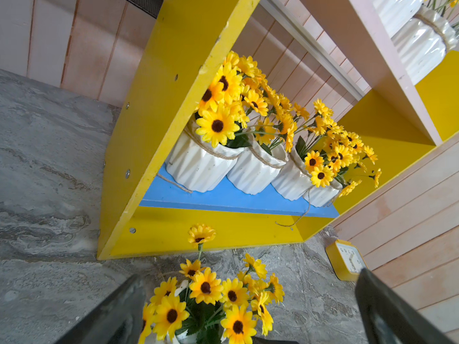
In the camera view, which way is the twine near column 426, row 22 from the blue board near column 165, row 195: left or right? right
If the twine is your reference, is the blue board near column 165, row 195 up or down in this image? down
